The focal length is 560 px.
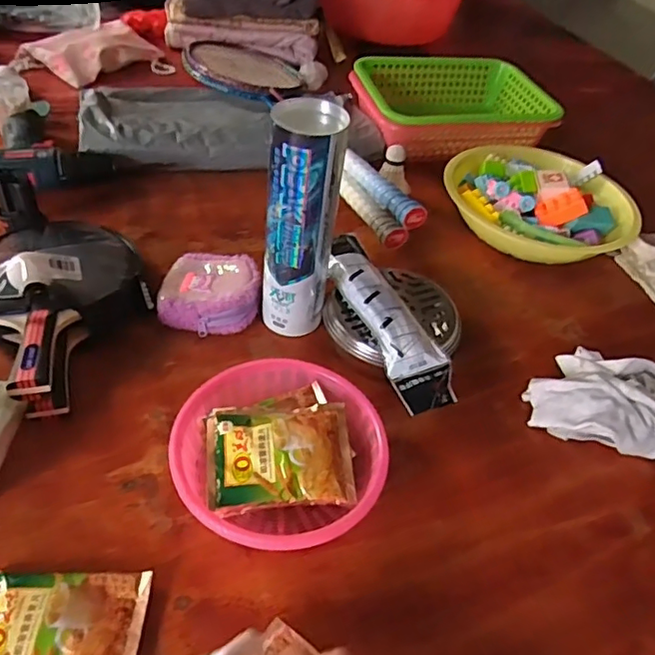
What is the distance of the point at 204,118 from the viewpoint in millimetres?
826

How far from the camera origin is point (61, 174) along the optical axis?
2.360 feet

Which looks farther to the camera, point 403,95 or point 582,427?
point 403,95

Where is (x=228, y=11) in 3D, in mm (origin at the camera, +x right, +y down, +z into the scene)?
(-184, -584, 1042)

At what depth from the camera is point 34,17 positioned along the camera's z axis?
1060 mm

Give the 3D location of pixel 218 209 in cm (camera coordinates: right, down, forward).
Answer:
(-14.5, -15.7, 74.8)

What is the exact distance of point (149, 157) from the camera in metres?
0.771

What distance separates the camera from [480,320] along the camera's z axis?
26.44 inches

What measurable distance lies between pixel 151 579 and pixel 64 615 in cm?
5.9

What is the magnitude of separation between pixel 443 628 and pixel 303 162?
378 millimetres

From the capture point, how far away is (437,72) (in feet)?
3.198

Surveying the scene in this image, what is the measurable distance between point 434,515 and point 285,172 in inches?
12.51

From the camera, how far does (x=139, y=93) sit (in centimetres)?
92.0

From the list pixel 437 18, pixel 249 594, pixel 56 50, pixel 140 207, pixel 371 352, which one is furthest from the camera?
pixel 437 18

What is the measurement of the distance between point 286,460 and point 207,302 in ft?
0.685

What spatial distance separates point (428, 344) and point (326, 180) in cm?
18.3

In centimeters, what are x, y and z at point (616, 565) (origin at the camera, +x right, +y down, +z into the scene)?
(23.4, 19.3, 45.6)

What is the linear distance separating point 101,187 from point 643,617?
743 millimetres

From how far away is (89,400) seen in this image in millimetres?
518

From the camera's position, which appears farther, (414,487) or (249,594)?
(414,487)

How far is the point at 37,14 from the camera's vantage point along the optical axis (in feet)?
3.478

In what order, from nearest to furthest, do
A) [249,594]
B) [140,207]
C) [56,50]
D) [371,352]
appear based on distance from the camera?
1. [249,594]
2. [371,352]
3. [140,207]
4. [56,50]

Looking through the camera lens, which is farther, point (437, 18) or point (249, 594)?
point (437, 18)
